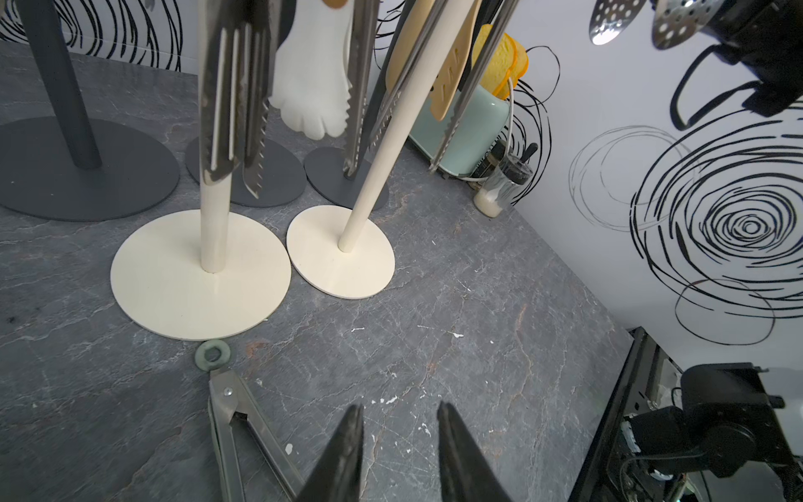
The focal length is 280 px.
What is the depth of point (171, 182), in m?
0.301
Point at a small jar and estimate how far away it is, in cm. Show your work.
Location: (506, 182)
Endpoints: (488, 176), (515, 196)
Size in pixels = sqrt((515 - 488)^2 + (196 - 176)^2) = 34 px
Real size ≈ 6.4 cm
Depth = focal length * real size / size in pixels = 280 * 6.4 / 34 = 52.7 cm
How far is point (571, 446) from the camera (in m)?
0.335
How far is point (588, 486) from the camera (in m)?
0.310
